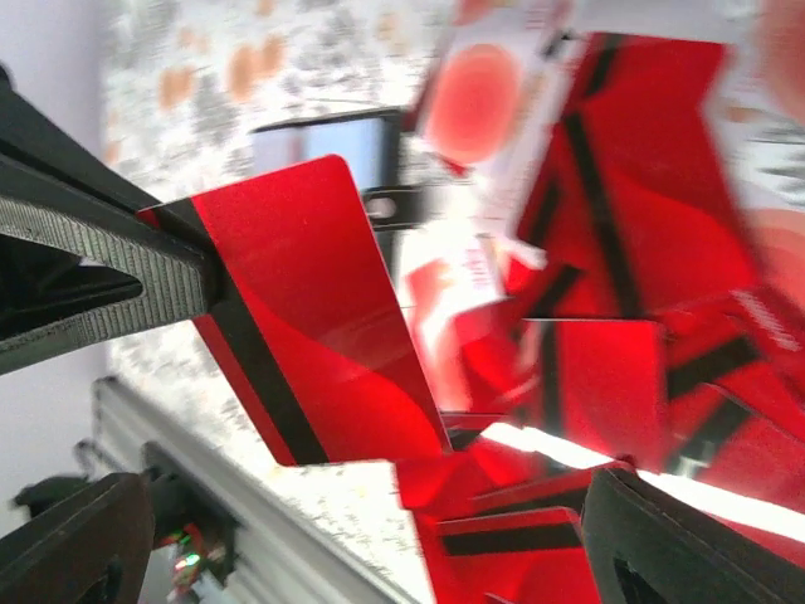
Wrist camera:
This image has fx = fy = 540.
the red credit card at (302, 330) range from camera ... 13 centimetres
